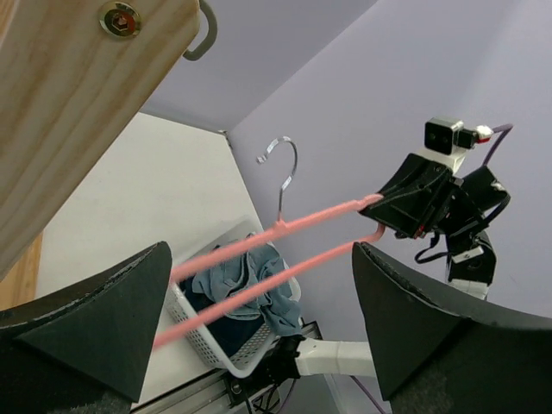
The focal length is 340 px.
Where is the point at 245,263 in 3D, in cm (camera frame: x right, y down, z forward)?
(-5.8, 10.5, 67.8)

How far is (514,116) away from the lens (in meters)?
0.766

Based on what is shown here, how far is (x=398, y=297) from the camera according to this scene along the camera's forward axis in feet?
0.316

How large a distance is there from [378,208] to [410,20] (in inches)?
29.84

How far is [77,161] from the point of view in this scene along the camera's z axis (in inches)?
6.28

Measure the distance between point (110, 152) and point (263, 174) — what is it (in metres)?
0.524

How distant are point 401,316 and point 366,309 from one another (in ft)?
0.120

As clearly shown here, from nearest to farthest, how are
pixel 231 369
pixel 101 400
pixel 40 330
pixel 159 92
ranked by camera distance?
pixel 40 330 < pixel 101 400 < pixel 231 369 < pixel 159 92

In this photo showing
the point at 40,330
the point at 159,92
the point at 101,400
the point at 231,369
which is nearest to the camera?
the point at 40,330

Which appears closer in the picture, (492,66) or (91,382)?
(91,382)

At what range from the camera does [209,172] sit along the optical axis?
3.374 feet

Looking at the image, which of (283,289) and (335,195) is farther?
(335,195)

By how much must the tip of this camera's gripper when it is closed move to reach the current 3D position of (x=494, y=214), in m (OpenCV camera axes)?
(0.306, -0.012, 0.309)

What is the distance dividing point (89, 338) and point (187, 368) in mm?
669

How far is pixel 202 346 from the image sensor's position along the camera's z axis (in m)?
0.667

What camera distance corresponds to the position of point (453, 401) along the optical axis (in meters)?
0.070

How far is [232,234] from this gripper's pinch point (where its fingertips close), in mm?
727

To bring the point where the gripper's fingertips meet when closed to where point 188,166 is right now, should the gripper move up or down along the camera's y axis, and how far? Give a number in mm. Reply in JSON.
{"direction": "up", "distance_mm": 142}

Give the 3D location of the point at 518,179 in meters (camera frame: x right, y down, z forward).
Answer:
(0.553, -0.070, 0.758)

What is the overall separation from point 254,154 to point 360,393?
82.1 cm

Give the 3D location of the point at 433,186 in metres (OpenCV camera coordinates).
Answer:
(0.197, -0.030, 0.418)

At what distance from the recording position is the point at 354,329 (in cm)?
98.3

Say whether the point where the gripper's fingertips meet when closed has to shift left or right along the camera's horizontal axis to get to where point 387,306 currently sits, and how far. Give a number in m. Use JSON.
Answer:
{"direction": "right", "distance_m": 0.041}

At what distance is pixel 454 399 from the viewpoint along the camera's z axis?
70 millimetres

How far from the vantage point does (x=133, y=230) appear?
0.729 meters

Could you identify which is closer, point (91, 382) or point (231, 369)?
point (91, 382)

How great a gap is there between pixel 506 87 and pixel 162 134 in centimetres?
87.4
